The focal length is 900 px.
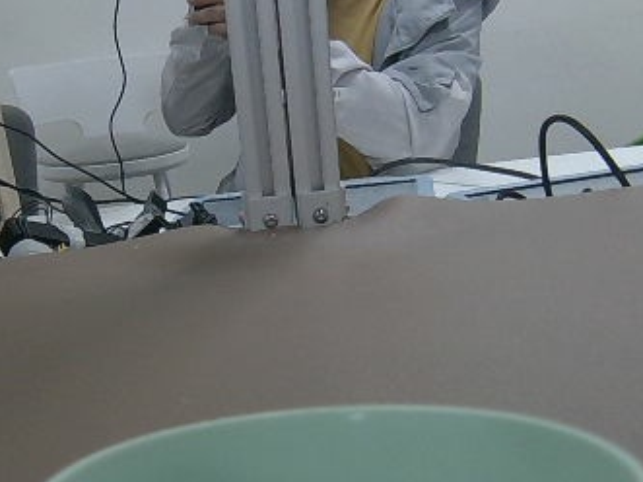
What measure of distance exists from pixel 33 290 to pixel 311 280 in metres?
0.169

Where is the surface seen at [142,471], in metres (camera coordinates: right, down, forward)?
(-0.040, 0.051, 0.196)

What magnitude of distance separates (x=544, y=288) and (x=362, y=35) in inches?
42.35

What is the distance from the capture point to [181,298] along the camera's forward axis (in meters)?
0.491

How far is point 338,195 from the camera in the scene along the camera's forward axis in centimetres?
60.1

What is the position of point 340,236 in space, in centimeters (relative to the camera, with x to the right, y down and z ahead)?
(1.2, -0.3, 58.6)

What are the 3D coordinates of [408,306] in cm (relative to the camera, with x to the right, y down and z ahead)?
(4.3, 3.2, 44.2)

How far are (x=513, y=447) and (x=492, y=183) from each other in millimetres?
957

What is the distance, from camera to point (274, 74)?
582mm

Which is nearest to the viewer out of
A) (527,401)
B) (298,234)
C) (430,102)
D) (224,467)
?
(224,467)

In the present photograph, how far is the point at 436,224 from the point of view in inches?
23.32

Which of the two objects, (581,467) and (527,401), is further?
(527,401)

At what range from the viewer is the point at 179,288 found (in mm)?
507

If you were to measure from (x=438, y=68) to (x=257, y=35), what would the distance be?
0.870 metres

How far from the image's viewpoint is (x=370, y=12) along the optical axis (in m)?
1.468

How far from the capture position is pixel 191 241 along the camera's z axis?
610 millimetres

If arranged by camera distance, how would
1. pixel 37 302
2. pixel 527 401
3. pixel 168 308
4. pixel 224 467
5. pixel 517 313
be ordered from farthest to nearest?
1. pixel 37 302
2. pixel 168 308
3. pixel 517 313
4. pixel 527 401
5. pixel 224 467

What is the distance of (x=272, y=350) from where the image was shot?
0.400 metres

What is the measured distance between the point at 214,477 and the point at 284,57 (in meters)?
0.415

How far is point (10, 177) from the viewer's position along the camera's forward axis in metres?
1.271

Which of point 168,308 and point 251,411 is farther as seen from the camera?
point 168,308

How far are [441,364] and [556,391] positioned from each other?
0.167 ft

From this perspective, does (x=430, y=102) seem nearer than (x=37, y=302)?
No
